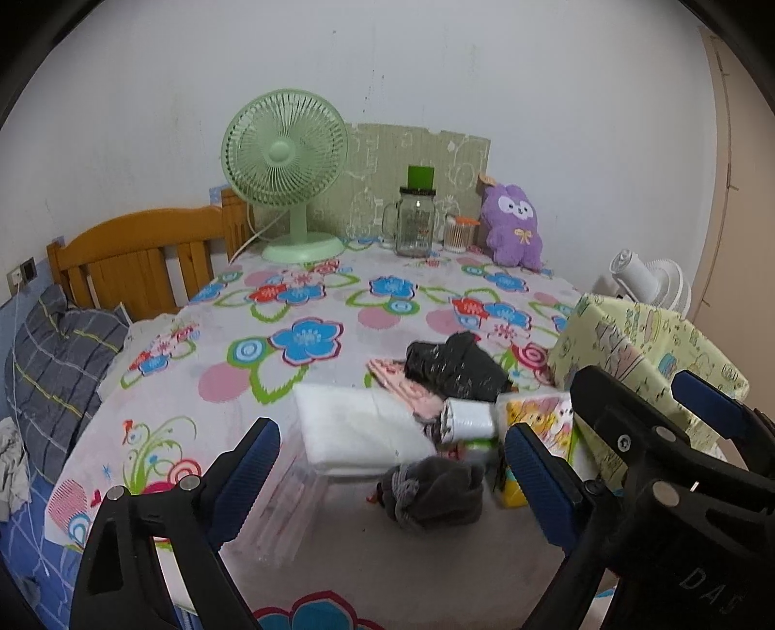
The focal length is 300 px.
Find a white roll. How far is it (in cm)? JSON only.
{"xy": [467, 419], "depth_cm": 18.6}
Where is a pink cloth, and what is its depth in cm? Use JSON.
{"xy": [412, 393], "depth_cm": 23.7}
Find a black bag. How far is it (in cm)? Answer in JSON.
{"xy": [450, 364], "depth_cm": 22.5}
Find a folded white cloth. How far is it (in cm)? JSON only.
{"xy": [358, 427], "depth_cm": 17.5}
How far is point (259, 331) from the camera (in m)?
0.331
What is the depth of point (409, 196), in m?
0.524
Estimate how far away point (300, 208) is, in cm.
52.8
